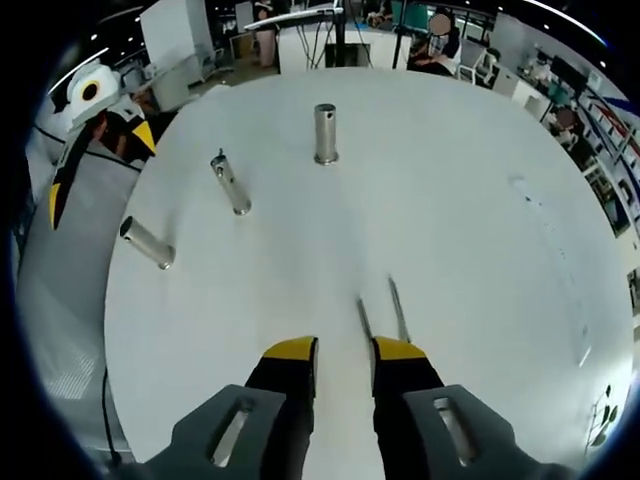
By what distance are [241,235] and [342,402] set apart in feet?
0.516

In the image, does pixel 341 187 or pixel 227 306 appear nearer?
pixel 227 306

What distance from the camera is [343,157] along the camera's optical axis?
22.2cm

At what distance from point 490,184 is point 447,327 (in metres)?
0.195

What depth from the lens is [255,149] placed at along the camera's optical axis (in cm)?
23.3

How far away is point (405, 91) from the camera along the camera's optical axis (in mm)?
330

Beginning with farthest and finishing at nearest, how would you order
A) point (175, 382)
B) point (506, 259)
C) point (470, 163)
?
point (470, 163) > point (506, 259) > point (175, 382)

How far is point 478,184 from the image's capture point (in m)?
0.209

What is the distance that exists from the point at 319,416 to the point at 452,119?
439mm

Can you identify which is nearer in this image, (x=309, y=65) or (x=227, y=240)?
(x=227, y=240)

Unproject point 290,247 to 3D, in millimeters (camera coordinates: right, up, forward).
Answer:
(-34, -2, 171)

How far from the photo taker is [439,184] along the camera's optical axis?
20.5 centimetres

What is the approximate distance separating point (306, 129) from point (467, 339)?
0.293 meters

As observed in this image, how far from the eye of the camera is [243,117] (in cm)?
28.0

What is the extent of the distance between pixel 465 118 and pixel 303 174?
338 mm

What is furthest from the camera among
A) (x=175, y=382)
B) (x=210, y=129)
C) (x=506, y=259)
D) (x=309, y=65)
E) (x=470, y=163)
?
(x=309, y=65)

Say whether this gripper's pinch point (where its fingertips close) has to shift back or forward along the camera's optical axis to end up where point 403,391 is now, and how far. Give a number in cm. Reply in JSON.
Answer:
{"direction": "back", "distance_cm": 6.5}

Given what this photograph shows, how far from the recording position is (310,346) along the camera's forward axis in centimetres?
9.6

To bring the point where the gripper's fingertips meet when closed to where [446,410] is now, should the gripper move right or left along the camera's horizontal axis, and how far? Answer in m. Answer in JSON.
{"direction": "right", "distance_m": 0.034}

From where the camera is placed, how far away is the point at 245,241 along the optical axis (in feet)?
0.570

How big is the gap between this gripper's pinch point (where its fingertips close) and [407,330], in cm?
5.2

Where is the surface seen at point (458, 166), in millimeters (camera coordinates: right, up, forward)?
(158, 98, 222)

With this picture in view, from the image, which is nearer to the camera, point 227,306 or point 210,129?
point 227,306

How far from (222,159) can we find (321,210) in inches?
3.76

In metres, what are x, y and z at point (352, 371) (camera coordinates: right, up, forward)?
(0.013, -0.087, 0.127)

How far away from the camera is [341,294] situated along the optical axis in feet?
0.501

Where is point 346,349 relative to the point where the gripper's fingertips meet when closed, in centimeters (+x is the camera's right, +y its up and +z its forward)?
(0.5, -1.1, 0.9)
